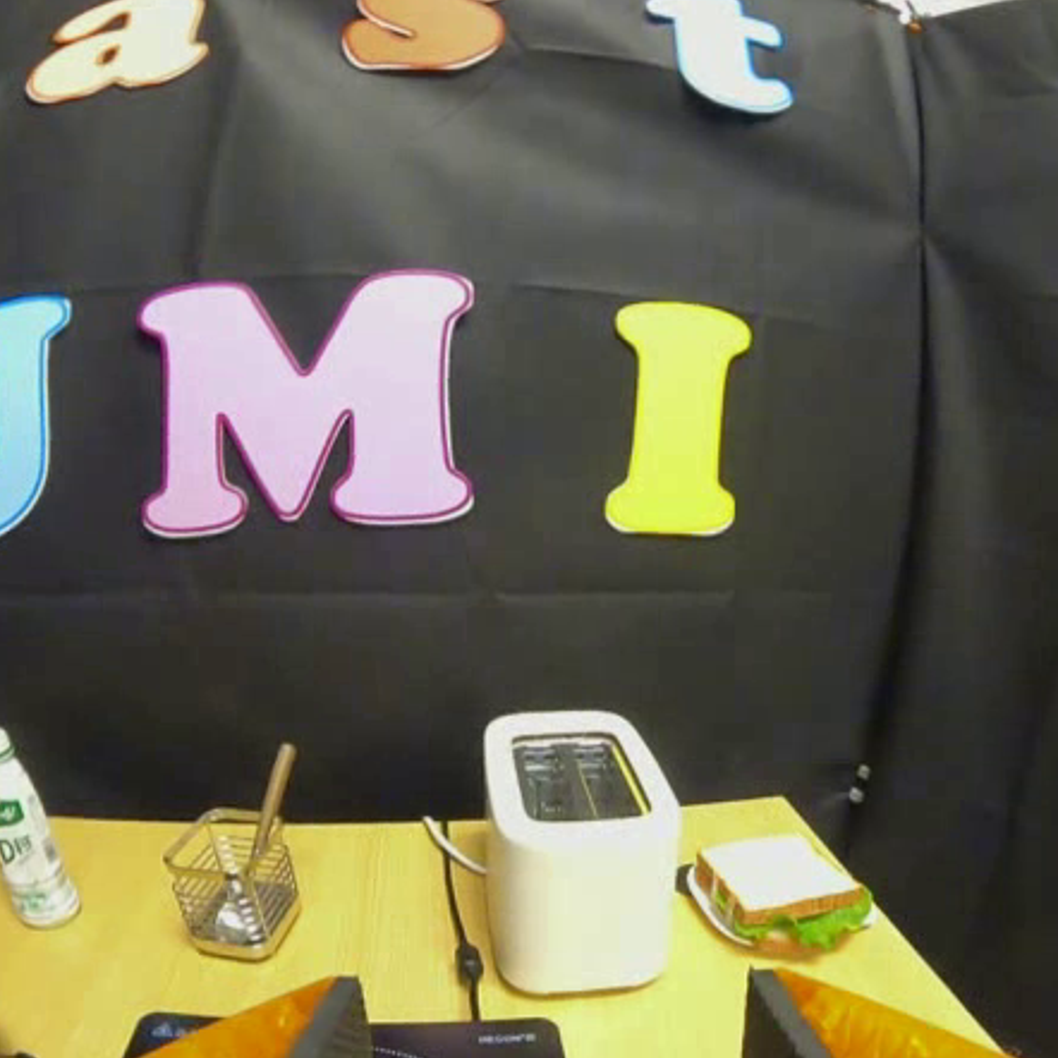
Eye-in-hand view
The Euclidean distance from the white toaster near 580,862 to the white bottle near 5,798 measures 47.9 cm.
Side to side, the width of the white toaster is about 12.4 cm.
The estimated depth of the white bottle from the camera is 51.9 cm.
